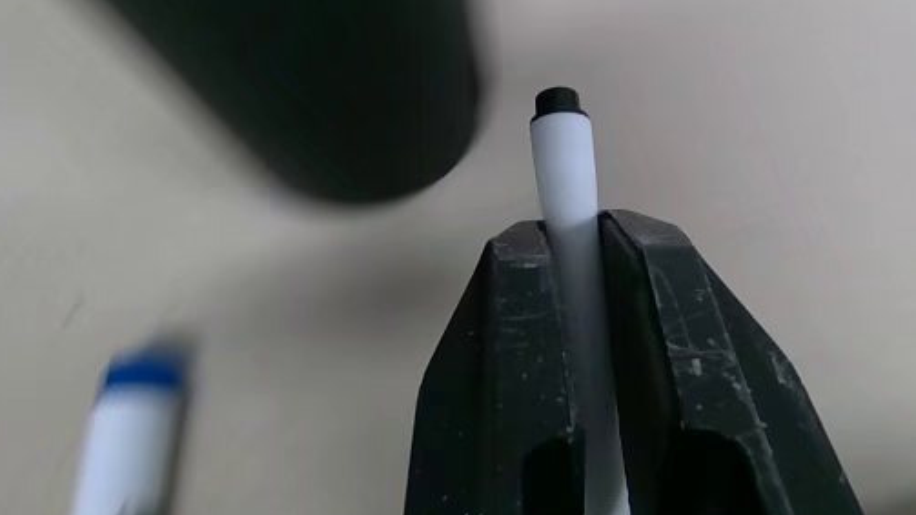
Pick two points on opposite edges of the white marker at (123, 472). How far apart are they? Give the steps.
Real size: about 1.6 cm
Endpoints: (81, 465), (169, 480)
Size in pixels = sqrt((169 - 81)^2 + (480 - 465)^2) = 89 px
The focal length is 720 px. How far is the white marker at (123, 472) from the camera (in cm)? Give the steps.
Depth = focal length * real size / size in pixels = 720 * 1.6 / 89 = 12.9 cm
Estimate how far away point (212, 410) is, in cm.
14.3
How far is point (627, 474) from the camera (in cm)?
7.7
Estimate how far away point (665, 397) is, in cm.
6.4
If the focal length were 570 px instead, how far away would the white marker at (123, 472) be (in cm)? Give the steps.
Depth = focal length * real size / size in pixels = 570 * 1.6 / 89 = 10.2 cm
